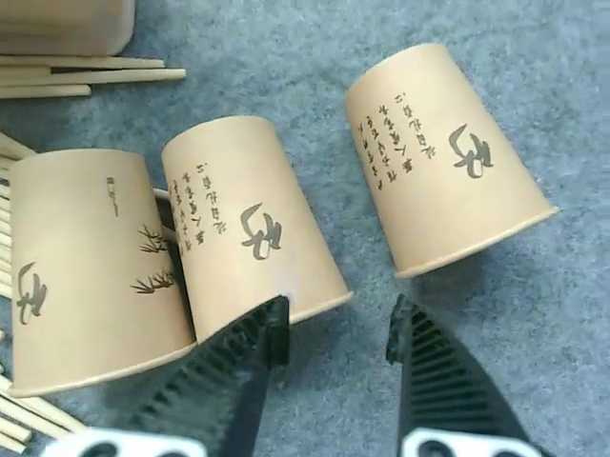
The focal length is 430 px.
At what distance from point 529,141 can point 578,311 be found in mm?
95

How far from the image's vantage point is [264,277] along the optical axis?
0.527 feet

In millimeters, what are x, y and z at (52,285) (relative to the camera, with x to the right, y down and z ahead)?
(-96, 21, 157)

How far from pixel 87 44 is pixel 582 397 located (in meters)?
0.32

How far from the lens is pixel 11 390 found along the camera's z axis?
0.507 ft

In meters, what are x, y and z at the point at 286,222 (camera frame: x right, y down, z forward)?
(-0.012, -0.003, 0.172)

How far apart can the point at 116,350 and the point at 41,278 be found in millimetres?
39

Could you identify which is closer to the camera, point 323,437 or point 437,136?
point 437,136

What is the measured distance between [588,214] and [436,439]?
20.9 cm

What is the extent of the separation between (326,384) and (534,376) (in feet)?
0.36

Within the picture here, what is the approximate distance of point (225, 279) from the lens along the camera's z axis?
0.534 ft

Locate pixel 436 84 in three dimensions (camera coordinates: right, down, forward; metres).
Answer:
(0.049, -0.059, 0.176)

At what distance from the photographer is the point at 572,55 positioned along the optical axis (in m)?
0.23

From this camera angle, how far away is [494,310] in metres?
0.23

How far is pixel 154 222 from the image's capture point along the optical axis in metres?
0.18

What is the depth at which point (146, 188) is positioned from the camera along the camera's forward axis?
18.7cm

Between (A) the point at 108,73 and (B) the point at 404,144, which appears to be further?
(A) the point at 108,73

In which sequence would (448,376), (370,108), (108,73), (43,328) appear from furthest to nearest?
(108,73)
(370,108)
(43,328)
(448,376)

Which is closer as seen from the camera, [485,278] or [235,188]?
[235,188]

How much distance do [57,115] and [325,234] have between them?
154 mm

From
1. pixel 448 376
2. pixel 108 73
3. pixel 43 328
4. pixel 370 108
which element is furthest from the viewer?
pixel 108 73

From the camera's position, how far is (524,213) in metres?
0.16

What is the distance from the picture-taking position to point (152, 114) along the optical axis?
0.747 feet
